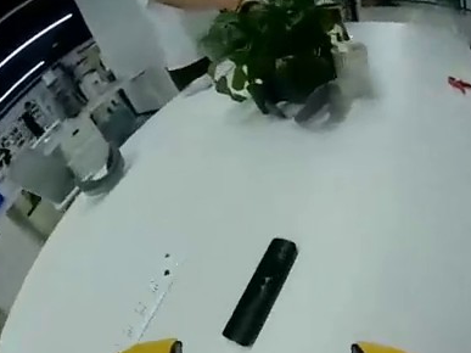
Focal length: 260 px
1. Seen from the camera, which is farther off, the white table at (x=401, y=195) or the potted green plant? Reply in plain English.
From the camera's viewpoint, the farther of the white table and the potted green plant is the potted green plant.
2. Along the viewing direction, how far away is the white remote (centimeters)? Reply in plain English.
The camera is separated from the white remote by 36.3 centimetres.
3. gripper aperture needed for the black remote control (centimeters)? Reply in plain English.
The physical width of the black remote control comes out to 4.2 centimetres.
